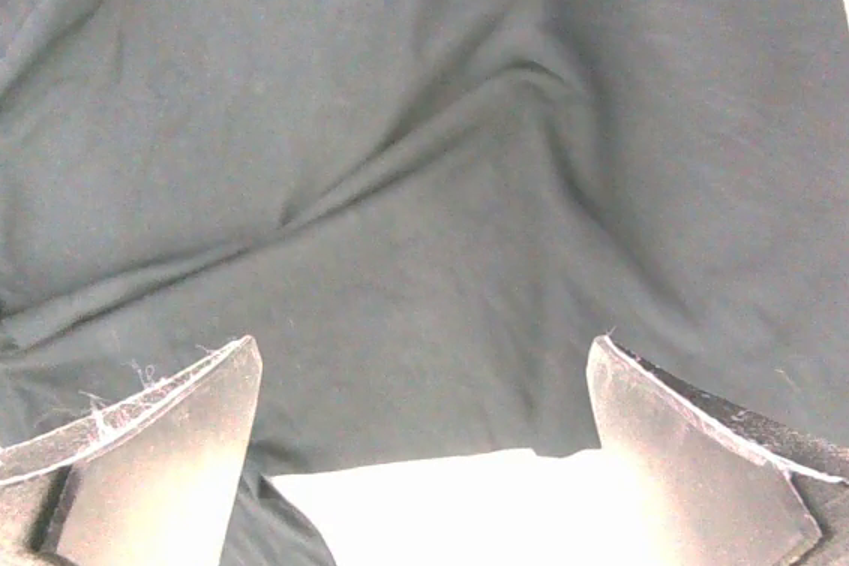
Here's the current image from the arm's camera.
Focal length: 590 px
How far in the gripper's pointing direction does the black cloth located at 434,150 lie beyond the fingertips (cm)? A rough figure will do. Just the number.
18
